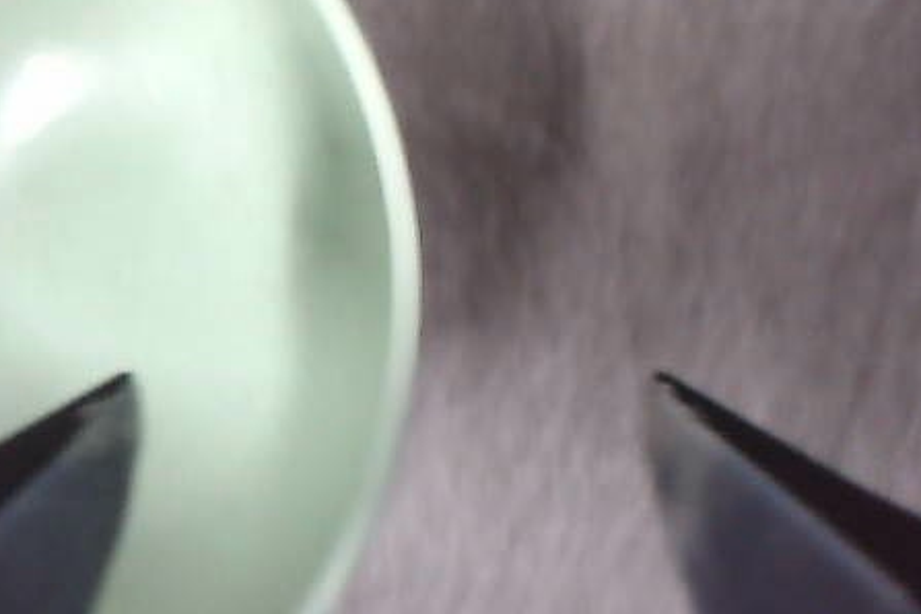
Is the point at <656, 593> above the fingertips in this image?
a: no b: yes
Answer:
a: no
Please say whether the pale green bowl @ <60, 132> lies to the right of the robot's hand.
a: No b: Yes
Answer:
a: No
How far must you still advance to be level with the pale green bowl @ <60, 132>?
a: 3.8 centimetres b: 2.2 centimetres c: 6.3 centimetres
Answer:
c: 6.3 centimetres
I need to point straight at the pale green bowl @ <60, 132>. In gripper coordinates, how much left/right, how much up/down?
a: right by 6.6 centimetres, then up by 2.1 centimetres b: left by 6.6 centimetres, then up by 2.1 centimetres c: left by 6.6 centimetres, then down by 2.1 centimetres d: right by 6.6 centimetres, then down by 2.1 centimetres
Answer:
b: left by 6.6 centimetres, then up by 2.1 centimetres
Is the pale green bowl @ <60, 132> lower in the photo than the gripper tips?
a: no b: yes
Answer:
a: no
